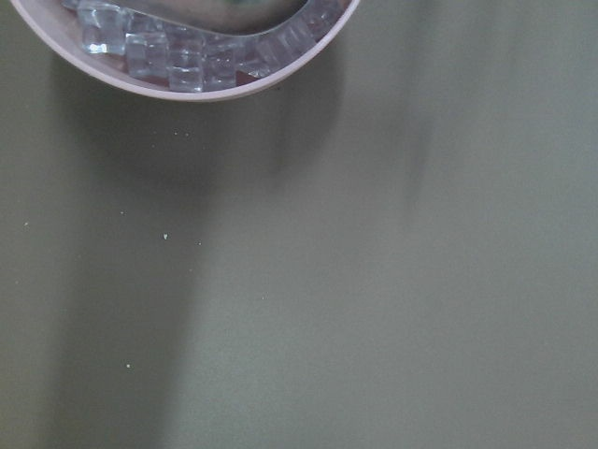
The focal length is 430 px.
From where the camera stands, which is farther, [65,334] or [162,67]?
[65,334]

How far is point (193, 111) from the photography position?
30.9cm

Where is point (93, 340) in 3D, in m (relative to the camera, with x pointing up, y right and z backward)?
(-0.087, -0.151, -0.317)

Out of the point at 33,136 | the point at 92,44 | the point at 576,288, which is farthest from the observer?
the point at 576,288

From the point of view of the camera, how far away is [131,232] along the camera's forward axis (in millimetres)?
313

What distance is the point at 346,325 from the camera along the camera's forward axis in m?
0.33

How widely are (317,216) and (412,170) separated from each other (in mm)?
78

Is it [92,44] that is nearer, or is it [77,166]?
[92,44]

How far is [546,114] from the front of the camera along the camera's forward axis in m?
0.32

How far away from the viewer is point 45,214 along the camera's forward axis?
309 mm

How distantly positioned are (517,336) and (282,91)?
0.26 metres

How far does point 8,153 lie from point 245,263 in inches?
7.25

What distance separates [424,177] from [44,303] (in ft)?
0.96

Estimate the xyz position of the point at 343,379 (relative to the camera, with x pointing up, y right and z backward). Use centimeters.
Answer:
(-11.9, 3.4, -32.8)

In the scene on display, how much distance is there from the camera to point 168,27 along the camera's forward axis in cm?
25.7

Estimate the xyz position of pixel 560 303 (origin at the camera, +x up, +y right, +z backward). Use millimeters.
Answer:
(-62, 201, -331)

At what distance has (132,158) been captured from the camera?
309mm

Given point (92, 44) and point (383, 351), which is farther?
point (383, 351)

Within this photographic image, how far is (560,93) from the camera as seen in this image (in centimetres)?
32.0

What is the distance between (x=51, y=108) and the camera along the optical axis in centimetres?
30.4

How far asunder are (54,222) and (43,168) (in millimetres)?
39

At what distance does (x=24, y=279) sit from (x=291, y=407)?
8.55 inches

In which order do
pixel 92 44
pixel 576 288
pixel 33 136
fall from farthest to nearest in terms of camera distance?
pixel 576 288, pixel 33 136, pixel 92 44
